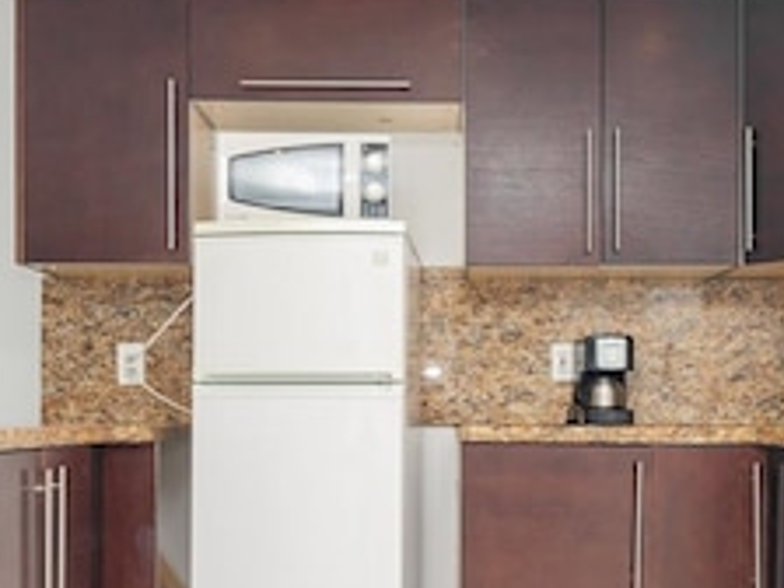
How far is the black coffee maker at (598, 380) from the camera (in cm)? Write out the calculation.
Edge pixels: (602, 333), (602, 426)
True size ≈ 25.9 cm
Size in pixels = 426 - 333 = 93 px
Focal length ≈ 1220 px
Distance = focal length * true size / size in pixels = 1220 * 25.9 / 93 = 339.8 cm
